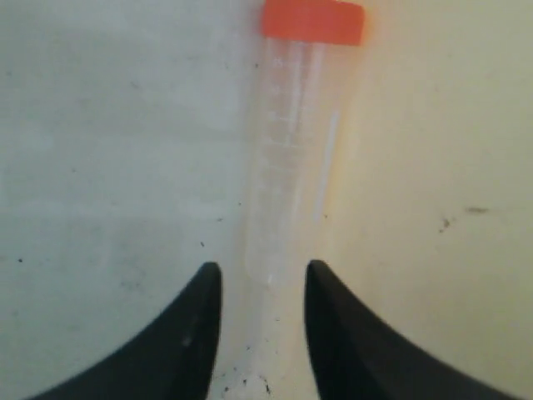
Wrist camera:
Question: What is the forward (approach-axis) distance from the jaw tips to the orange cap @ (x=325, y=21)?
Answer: About 1.4 in along the axis.

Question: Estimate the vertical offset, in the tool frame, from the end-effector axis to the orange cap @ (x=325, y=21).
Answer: Move the gripper 2.9 in up.

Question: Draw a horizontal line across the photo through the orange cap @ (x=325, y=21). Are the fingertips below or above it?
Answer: In the photo, the fingertips are below the orange cap @ (x=325, y=21).

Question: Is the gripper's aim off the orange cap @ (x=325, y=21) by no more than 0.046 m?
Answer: No

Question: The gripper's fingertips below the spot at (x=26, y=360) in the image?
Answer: No.

